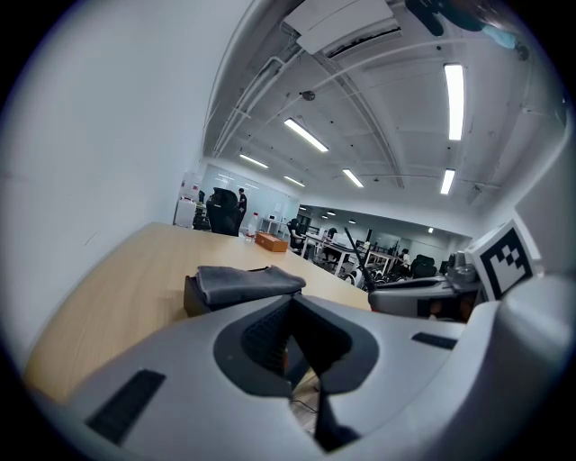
Pixel (213, 126) is how far from the camera?

Close to 8.9 feet.

Pixel (302, 197) is how far from the camera?

Close to 18.2 feet.

Pixel (320, 197) is how far from the camera?

Close to 17.7 feet.

Pixel (309, 188) is how far from the camera?

Close to 18.2 feet.

Pixel (269, 144) is how far from the camera?

Close to 13.7 feet.

Pixel (332, 174) is how far from the camera?

Close to 16.3 feet.

Guess how far pixel (328, 171) is from the lens.

Roughly 16.3 feet from the viewpoint.

